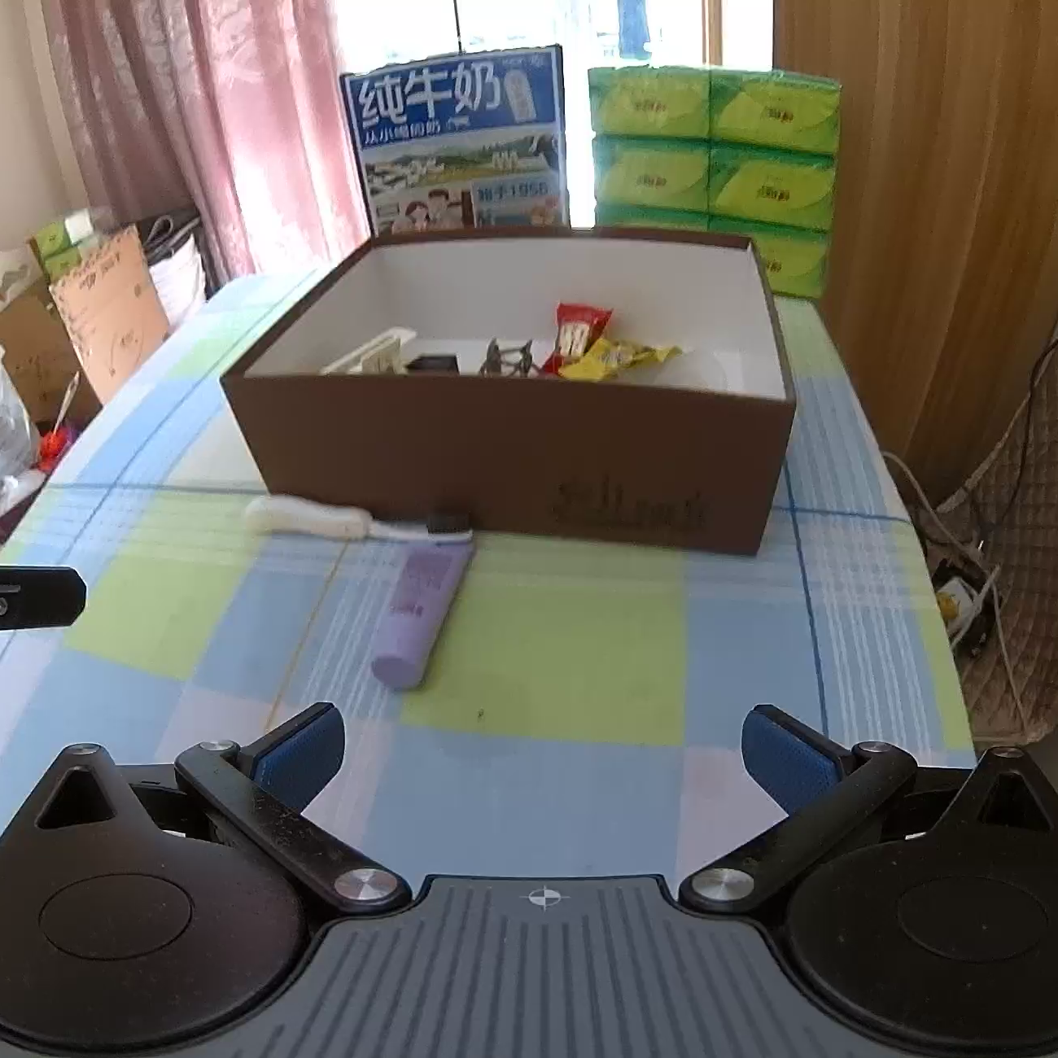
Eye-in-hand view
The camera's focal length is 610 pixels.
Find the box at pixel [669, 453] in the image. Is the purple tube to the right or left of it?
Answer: left
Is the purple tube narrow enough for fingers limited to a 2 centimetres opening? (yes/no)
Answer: no
